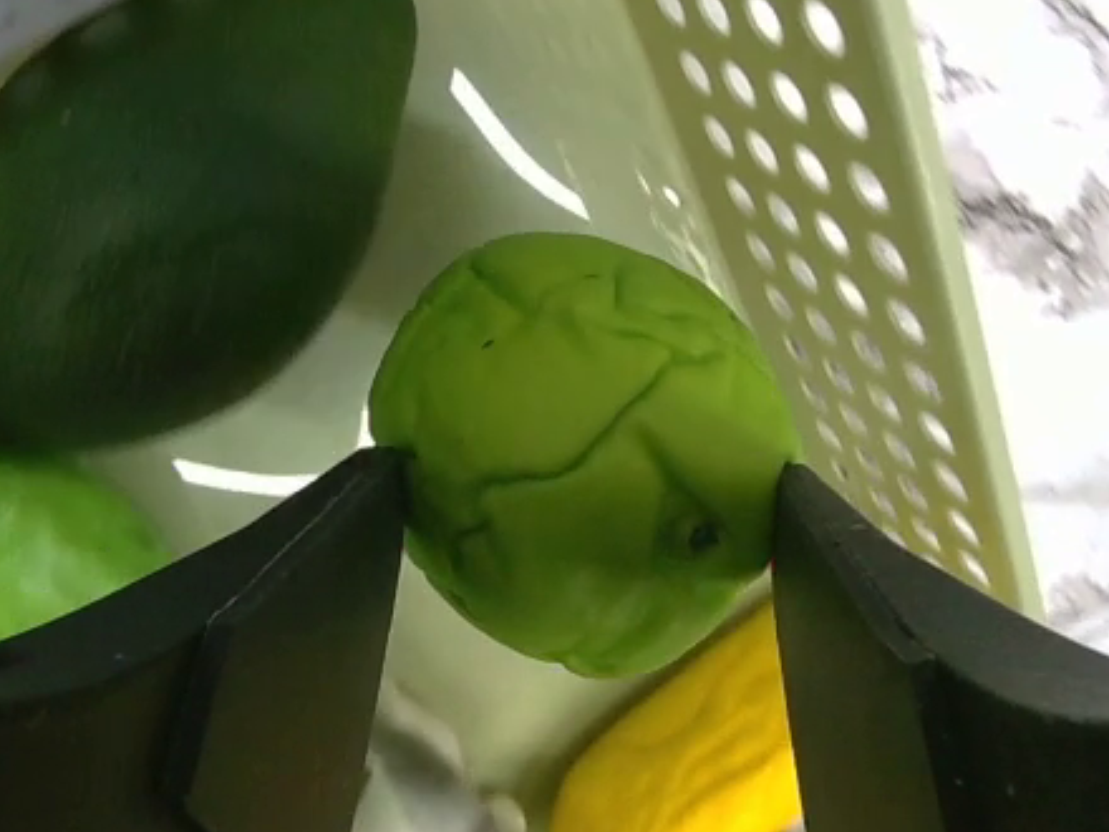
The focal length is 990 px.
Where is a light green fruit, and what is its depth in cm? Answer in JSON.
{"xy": [591, 414], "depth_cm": 12.6}
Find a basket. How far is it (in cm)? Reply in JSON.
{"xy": [669, 49], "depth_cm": 19.9}
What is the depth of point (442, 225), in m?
0.21
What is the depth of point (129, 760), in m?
0.07
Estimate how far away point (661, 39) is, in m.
0.20
